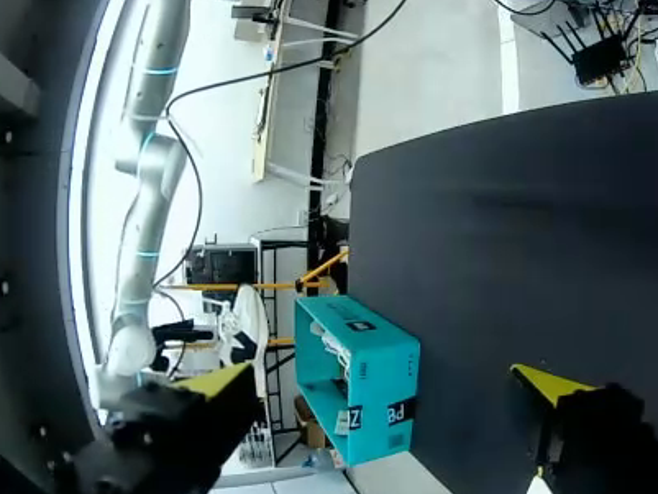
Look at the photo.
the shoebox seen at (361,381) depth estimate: 0.62 metres
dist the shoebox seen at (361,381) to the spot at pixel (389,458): 2.19 metres
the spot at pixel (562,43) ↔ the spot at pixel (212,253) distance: 2.84 metres
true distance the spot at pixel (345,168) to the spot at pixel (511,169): 2.65 metres
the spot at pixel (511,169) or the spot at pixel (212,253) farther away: the spot at pixel (212,253)
